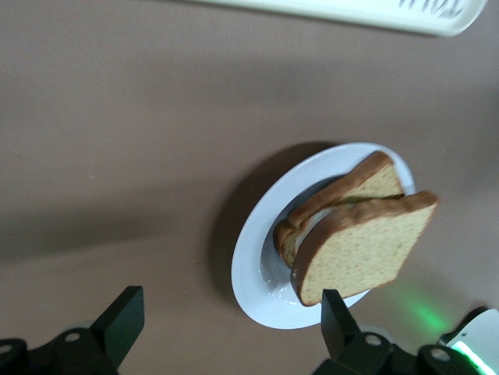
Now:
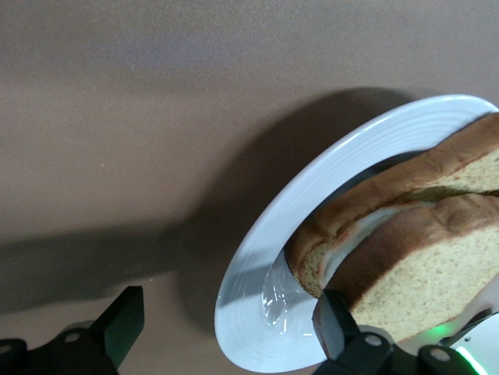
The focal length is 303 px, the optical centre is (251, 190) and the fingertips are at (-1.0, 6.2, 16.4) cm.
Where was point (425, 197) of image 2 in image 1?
[349, 201]
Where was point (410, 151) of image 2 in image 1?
[335, 175]
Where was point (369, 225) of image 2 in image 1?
[316, 219]
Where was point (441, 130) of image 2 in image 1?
[352, 162]
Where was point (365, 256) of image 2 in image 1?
[311, 238]
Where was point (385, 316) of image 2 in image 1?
[331, 274]
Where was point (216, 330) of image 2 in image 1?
[233, 288]
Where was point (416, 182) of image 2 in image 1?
[340, 192]
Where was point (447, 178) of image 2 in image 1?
[357, 189]
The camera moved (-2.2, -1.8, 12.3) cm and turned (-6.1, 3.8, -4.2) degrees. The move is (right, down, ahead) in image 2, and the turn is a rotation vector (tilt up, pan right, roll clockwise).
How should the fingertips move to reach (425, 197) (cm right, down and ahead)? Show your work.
Same point in image 1: (349, 201)
Lens distortion: small
Without the rotation = (349, 201) rotated by (6.1, -3.8, 4.2) degrees = (327, 175)
Parallax in x = 327 - 425 = -98 px
Pixels from centre = 327 - 251 = 76 px
Depth = (focal length × move right - pixels from centre × move ahead) / parallax = (303 × (-2.2) - 76 × 12.3) / (-98) = (-666.6 - 934.8) / (-98) = -1601.4 / (-98) = 16.3 cm
Right of the camera = (x - centre x) × depth / focal length = (425 - 251) × 16.3 / 303 = 9.4 cm
Down from the camera = (y - centre y) × depth / focal length = (197 - 190) × 16.3 / 303 = 0.4 cm
From the fingertips = (right, down, depth) - fingertips = (9.4, 0.4, 16.3) - (-1.0, 6.2, 16.4) = (10.4, -5.8, -0.1) cm
Would closing now pinch that exact spot? no
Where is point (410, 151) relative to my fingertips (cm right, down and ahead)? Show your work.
Same point in image 1: (335, 175)
Lens distortion: small
Without the rotation = (335, 175) rotated by (6.1, -3.8, 4.2) degrees = (316, 148)
Parallax in x = 316 - 410 = -94 px
Pixels from centre = 316 - 251 = 65 px
Depth = (focal length × move right - pixels from centre × move ahead) / parallax = (303 × (-2.2) - 65 × 12.3) / (-94) = (-666.6 - 799.5) / (-94) = -1466.1 / (-94) = 15.6 cm
Right of the camera = (x - centre x) × depth / focal length = (410 - 251) × 15.6 / 303 = 8.2 cm
Down from the camera = (y - centre y) × depth / focal length = (151 - 190) × 15.6 / 303 = -2.0 cm
From the fingertips = (right, down, depth) - fingertips = (8.2, -2.0, 15.6) - (-1.0, 6.2, 16.4) = (9.2, -8.2, -0.8) cm
Would closing now pinch that exact spot? no
